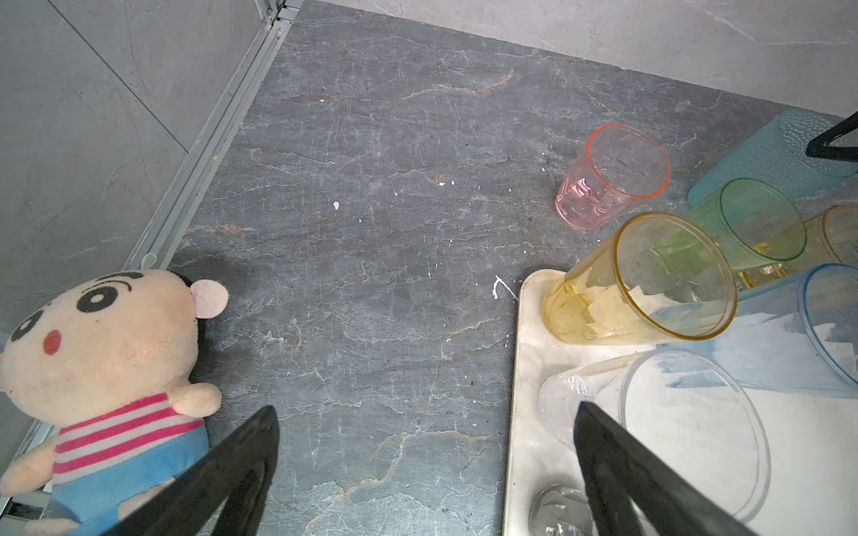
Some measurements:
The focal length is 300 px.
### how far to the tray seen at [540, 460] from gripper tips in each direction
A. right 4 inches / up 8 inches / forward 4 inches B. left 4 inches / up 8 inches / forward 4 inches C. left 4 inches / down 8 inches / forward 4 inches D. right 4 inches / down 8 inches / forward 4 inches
D

